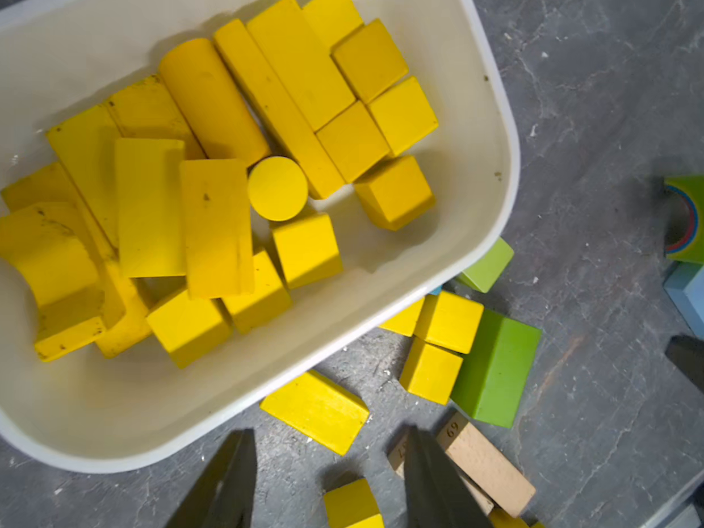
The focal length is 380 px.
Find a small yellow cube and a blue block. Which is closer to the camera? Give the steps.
Small yellow cube: pixel (449, 321), depth ≈ 21.8 cm
Blue block: pixel (691, 280), depth ≈ 27.5 cm
Compare the depths: 21.8 < 27.5
Closer to the camera: small yellow cube
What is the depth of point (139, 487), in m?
0.216
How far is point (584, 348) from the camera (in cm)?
27.6
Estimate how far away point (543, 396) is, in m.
0.271
